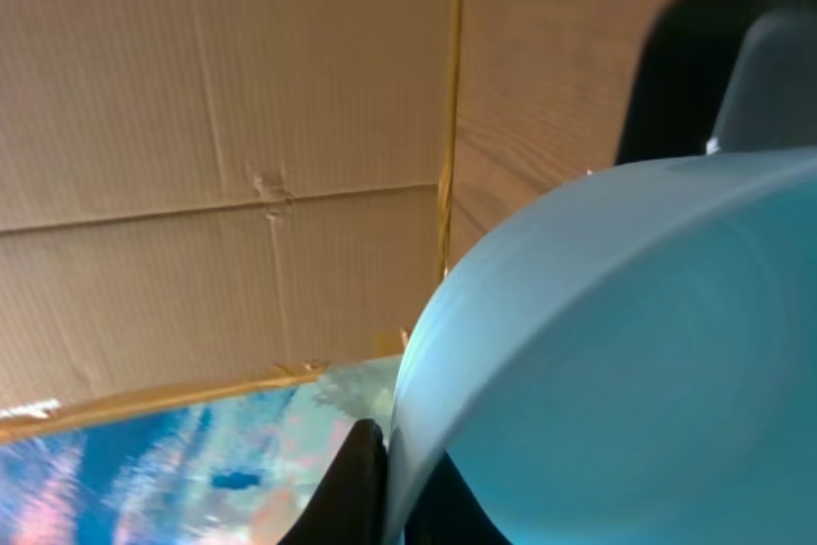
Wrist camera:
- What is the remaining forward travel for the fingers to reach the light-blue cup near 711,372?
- Estimated 0.028 m.
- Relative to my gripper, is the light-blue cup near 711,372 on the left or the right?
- The answer is right.
